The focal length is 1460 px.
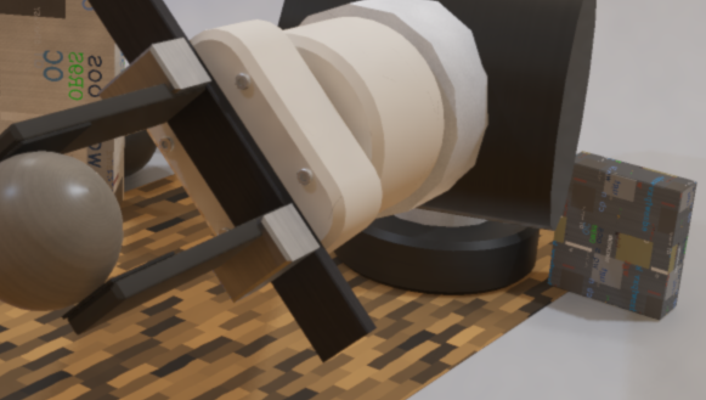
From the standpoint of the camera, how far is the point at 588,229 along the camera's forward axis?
87.8 centimetres

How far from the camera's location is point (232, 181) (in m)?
0.44

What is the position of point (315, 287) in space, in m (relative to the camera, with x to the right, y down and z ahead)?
(-0.011, 0.026, 0.436)

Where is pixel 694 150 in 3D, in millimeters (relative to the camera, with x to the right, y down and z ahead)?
(274, -40, 1174)

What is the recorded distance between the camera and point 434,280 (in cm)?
87.2

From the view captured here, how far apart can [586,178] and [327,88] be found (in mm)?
435

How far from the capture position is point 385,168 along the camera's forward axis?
1.519 ft

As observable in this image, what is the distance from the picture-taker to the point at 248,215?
44.1 cm

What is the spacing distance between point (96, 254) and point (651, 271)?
56.0cm

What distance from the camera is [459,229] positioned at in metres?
0.89

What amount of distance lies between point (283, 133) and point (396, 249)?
44.1 centimetres

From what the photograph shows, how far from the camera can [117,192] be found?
3.140 ft

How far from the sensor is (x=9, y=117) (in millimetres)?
925

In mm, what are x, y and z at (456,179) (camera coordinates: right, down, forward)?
(38, -8, 534)

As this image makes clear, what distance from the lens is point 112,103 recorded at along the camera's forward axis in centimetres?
39.8

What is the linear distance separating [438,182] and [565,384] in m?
0.31

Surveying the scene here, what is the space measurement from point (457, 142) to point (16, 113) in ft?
1.60
